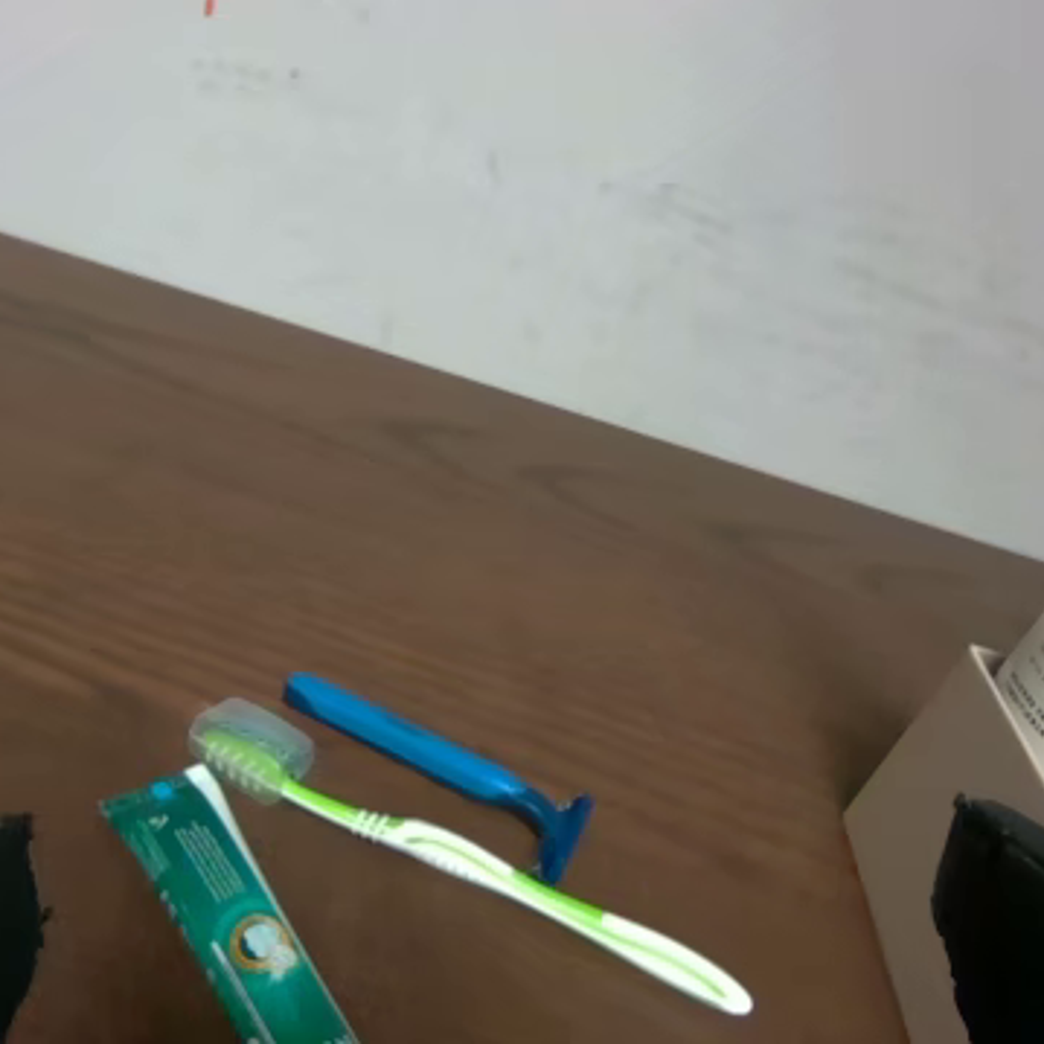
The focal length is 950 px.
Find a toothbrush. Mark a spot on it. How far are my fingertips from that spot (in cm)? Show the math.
Where the fingertips would meet: pixel (459, 857), depth ≈ 9.5 cm
Toothbrush: pixel (234, 754), depth ≈ 29.4 cm
Forward = object depth - fingertip depth = 29.4 - 9.5 = 19.9 cm
Right of the fingertips ≈ -7.2 cm
Down from the fingertips ≈ 3.8 cm
Distance = sqrt(forward^2 + right^2 + down^2) = sqrt(19.9^2 + (-7.2)^2 + 3.8^2) = 21.5 cm
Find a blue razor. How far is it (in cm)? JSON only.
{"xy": [324, 699], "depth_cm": 32.7}
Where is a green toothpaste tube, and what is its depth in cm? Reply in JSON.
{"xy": [175, 824], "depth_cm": 26.9}
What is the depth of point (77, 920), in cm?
24.8
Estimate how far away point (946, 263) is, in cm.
55.5
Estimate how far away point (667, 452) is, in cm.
61.5
